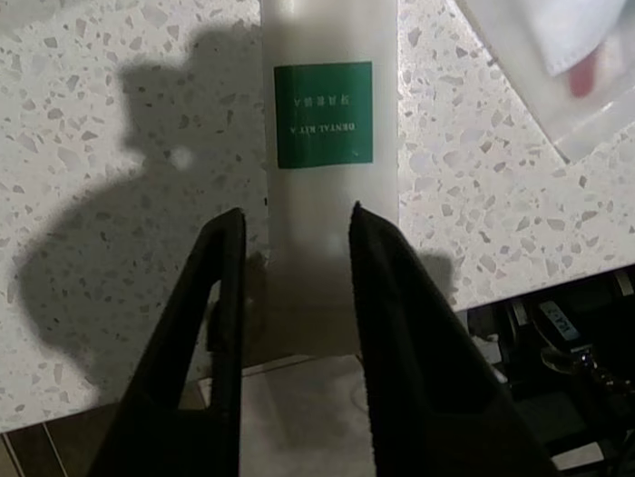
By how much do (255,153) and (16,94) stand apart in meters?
0.074

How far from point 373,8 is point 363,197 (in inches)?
2.07

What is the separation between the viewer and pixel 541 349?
1.446ft

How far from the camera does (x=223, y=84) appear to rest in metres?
0.174

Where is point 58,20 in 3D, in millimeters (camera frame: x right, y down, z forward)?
(-76, -64, 167)

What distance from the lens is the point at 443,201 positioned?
18.5 centimetres

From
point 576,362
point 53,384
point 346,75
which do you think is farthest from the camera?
point 576,362

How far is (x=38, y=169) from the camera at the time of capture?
17.6cm

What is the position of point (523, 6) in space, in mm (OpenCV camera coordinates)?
(57, -65, 175)

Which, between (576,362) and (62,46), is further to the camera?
(576,362)

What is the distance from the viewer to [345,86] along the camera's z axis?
16.8 cm

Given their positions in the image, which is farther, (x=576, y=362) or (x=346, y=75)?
(x=576, y=362)

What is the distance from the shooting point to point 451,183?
0.184 m

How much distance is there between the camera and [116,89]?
0.564 feet

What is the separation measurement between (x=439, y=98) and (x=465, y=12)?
0.080ft

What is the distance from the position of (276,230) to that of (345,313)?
0.107 ft

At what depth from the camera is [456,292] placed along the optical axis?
0.628 ft

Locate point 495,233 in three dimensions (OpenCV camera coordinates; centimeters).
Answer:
(5.4, -0.1, 18.8)

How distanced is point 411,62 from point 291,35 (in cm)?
3.6

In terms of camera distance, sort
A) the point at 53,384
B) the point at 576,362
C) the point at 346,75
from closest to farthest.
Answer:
the point at 346,75 < the point at 53,384 < the point at 576,362

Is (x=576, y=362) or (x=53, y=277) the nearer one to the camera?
(x=53, y=277)

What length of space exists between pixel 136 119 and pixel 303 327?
0.081 meters

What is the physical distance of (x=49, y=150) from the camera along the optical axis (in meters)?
0.175
